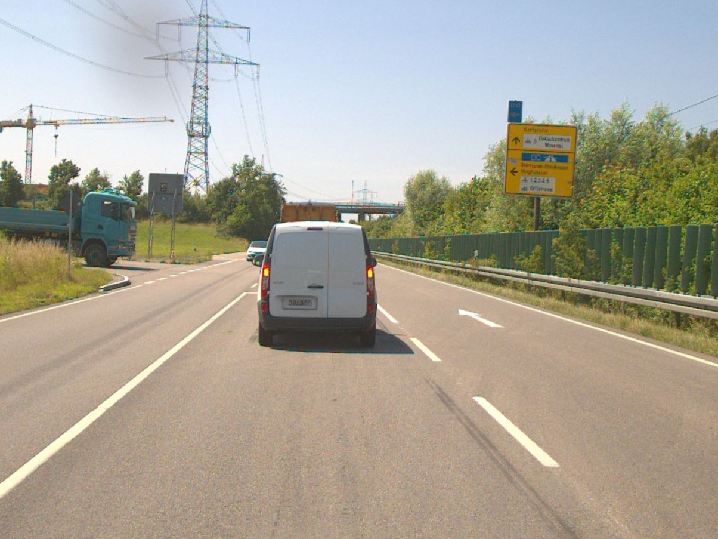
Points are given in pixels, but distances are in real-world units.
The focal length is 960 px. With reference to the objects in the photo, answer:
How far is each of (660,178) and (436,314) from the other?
1071cm

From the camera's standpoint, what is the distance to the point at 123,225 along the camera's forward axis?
4494cm

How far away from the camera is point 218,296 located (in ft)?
86.3

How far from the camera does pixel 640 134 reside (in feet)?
112

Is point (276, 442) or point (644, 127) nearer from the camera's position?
point (276, 442)

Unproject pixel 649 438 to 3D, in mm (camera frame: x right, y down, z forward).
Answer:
(2321, 1286, 7858)

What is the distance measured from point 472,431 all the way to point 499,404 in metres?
1.55

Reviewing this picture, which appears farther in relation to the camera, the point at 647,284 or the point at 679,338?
the point at 647,284

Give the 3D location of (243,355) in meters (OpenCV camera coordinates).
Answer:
(-1.56, 1.10, 12.91)

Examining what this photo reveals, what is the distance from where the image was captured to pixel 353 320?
1362 centimetres

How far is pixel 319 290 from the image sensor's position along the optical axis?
13.7 metres

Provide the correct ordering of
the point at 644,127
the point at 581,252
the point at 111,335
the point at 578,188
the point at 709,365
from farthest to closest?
the point at 578,188 → the point at 644,127 → the point at 581,252 → the point at 111,335 → the point at 709,365

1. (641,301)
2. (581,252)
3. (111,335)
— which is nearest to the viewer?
(111,335)

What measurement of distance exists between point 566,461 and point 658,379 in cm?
500

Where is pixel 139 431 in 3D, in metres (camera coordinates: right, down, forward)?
(-1.77, 1.24, 7.72)

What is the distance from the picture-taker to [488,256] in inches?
1466

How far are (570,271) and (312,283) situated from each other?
45.0 feet

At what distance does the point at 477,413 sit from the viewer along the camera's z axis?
887cm

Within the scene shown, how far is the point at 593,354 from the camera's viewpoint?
13.9m

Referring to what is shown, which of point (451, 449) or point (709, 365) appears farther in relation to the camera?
point (709, 365)

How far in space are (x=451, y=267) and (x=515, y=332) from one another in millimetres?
26720

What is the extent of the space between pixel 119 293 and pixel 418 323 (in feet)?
38.8

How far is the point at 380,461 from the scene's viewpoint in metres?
6.90
